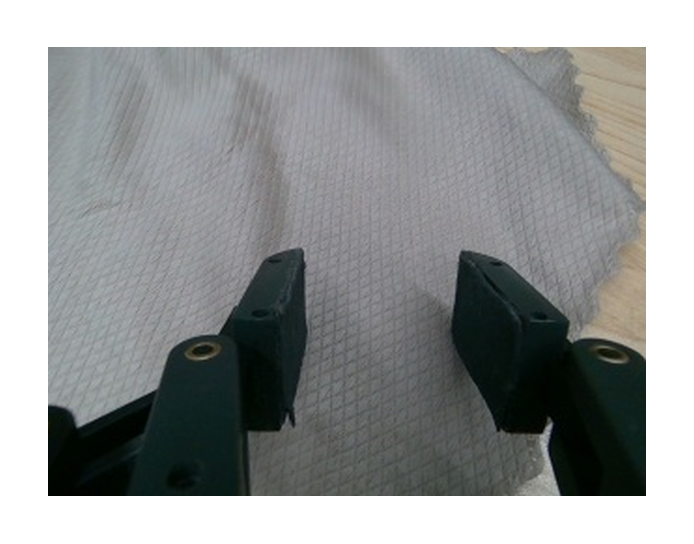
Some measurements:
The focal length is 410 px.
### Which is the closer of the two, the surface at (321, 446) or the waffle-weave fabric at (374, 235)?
The surface at (321, 446)

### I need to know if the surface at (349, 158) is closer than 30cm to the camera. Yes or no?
Yes

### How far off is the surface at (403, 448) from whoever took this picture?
About 9.6cm

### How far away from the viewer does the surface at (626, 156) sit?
About 14.4cm

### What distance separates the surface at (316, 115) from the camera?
About 15.4cm

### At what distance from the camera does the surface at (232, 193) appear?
About 13.4cm

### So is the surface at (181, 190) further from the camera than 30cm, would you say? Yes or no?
No

